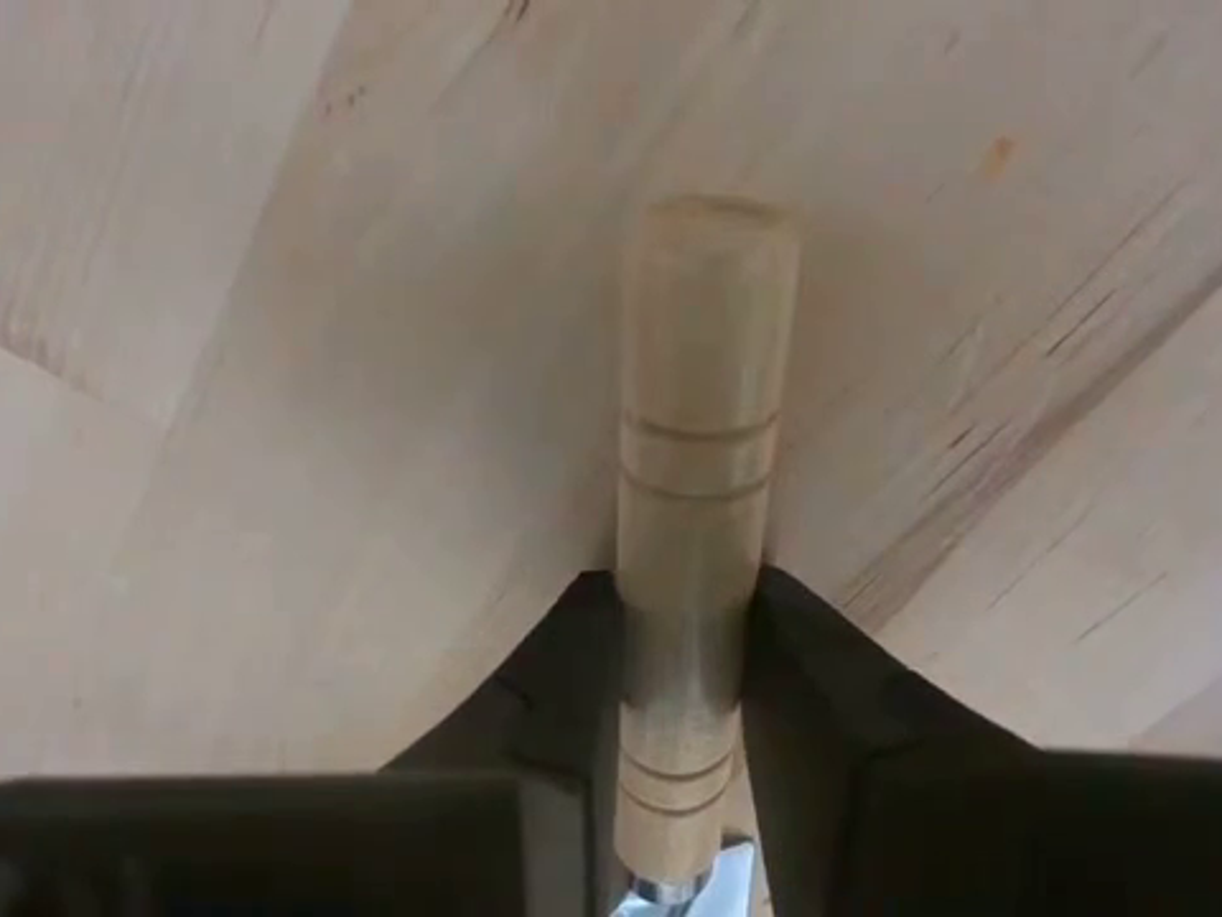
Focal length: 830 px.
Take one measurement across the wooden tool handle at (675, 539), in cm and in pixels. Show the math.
Real size ≈ 1.6 cm
Endpoints: (618, 533), (760, 548)
Size in the image = √((760 - 618)² + (548 - 533)²) = 143 px
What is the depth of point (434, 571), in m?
0.110
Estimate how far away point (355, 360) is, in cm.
9.7
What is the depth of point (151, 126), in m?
0.086
